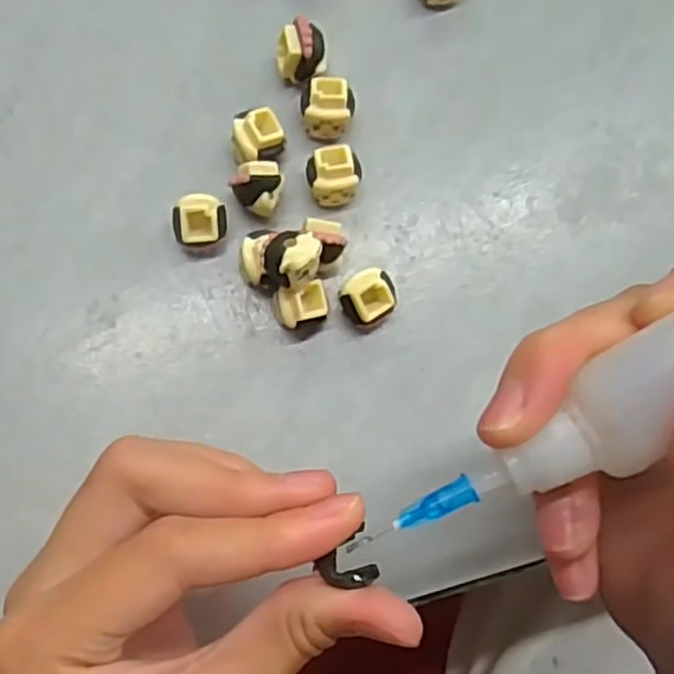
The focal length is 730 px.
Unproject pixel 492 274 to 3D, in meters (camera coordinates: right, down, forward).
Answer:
(0.047, -0.018, 0.240)

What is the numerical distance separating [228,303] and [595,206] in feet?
0.389

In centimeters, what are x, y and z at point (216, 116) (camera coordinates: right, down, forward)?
(-4.0, -6.9, 24.4)

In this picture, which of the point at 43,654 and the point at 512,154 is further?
the point at 512,154

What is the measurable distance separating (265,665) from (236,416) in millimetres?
85

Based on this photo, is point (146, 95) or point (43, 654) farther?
point (146, 95)

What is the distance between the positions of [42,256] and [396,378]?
0.118 metres

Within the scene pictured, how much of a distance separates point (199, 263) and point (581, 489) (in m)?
0.131

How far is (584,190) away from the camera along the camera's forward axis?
0.249 m

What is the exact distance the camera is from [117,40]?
0.246 m

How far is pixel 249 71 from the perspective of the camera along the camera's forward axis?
0.814ft

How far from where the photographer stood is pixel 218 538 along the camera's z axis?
0.494ft

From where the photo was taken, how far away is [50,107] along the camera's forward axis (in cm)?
24.0

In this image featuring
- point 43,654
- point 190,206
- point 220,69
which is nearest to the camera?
point 43,654

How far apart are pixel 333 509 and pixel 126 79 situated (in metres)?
0.163

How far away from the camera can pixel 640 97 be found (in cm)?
25.5

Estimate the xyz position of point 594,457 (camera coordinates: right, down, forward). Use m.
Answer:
(0.050, 0.025, 0.150)

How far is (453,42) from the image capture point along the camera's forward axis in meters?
0.254

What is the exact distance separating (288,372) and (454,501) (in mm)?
87

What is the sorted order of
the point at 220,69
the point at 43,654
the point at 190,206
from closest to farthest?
the point at 43,654, the point at 190,206, the point at 220,69

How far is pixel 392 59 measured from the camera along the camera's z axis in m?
0.251

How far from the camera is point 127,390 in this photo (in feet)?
0.737
